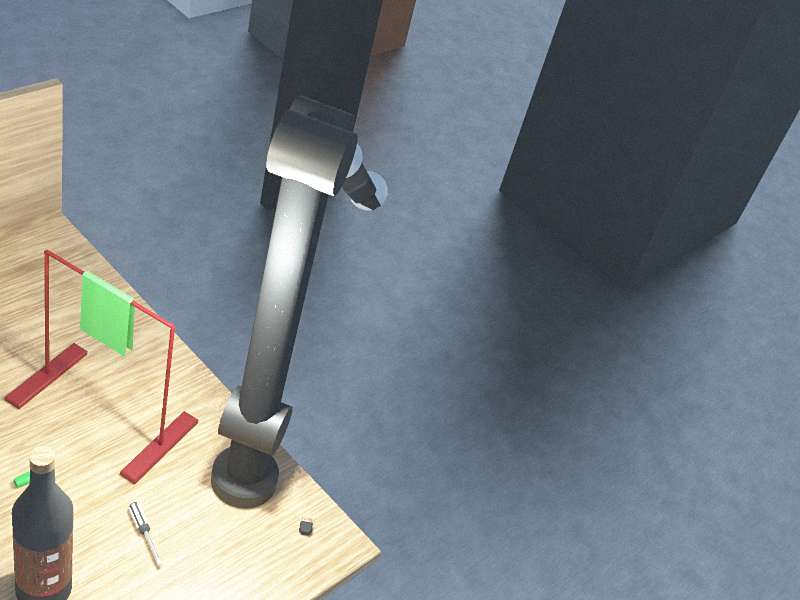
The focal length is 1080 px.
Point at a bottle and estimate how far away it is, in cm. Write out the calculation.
Pixel: (43, 533)
Edges: (12, 523), (72, 523)
Size in pixels = 72 - 12 = 60 px
Actual size ≈ 7.3 cm
Depth = focal length · actual size / size in pixels = 1080 · 7.3 / 60 = 131.4 cm
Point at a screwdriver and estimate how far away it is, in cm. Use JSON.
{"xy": [143, 526], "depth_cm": 160.7}
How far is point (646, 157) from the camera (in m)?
3.11
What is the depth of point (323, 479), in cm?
257.9
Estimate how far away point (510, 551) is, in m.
2.54
